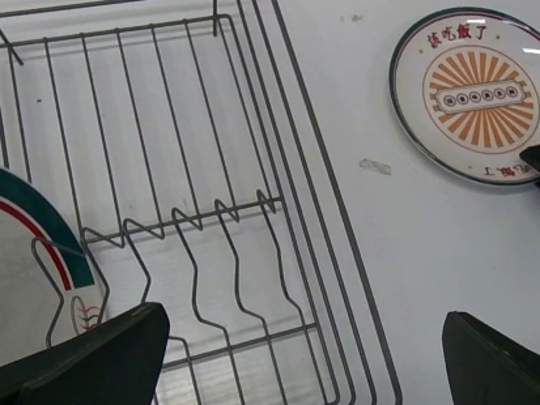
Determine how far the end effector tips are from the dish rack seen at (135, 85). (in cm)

Around 39.4 cm to the dish rack seen at (135, 85).

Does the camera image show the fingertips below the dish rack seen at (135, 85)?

Yes.

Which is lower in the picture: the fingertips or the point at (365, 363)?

In the picture, the point at (365, 363) appears lower than the fingertips.

